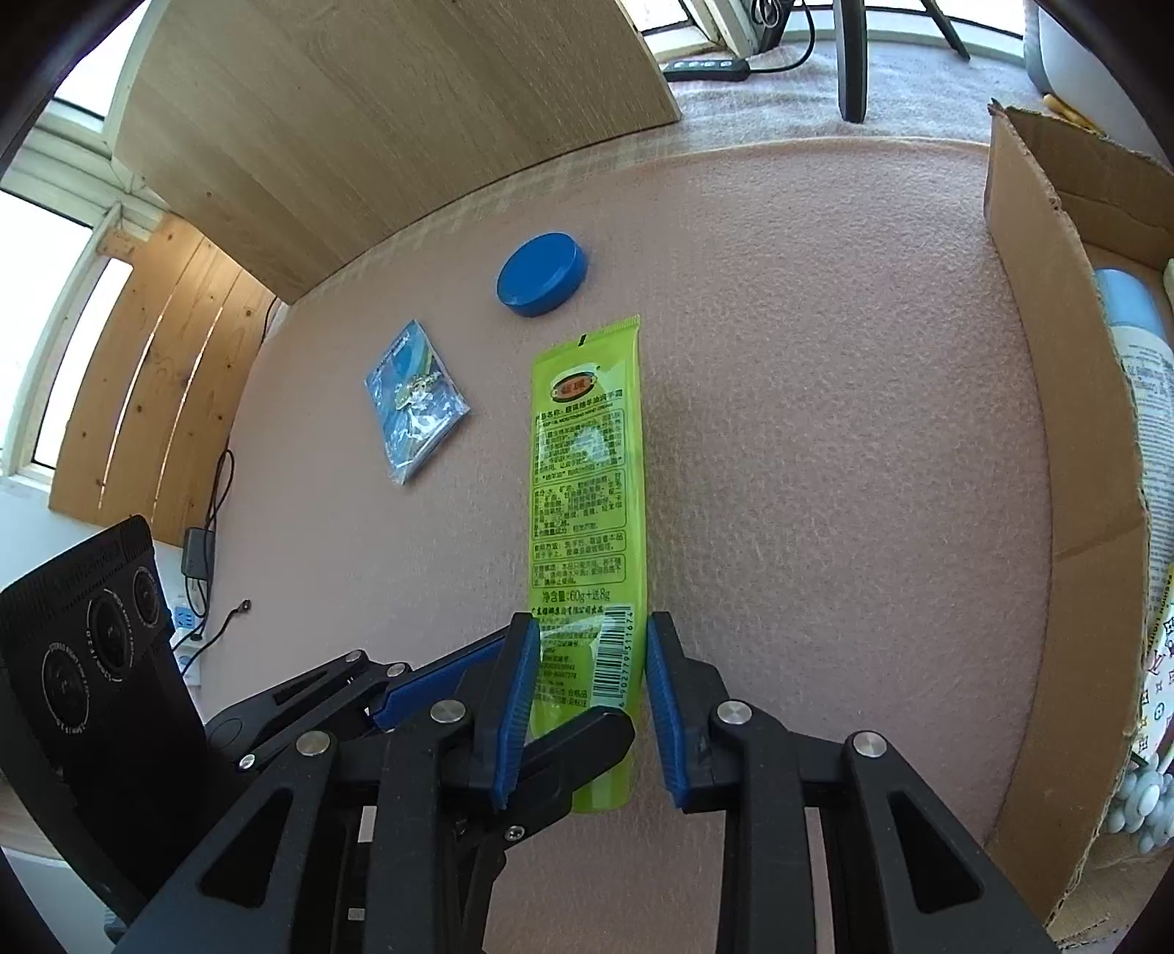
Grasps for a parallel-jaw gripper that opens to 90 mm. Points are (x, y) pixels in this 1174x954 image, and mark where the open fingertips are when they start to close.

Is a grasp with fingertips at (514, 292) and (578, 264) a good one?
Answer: No

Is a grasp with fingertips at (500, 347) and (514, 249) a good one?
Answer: No

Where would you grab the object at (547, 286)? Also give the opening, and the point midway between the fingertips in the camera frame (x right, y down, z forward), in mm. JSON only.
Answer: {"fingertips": [[495, 323], [595, 235]], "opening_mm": 71, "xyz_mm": [-23, -121, 215]}

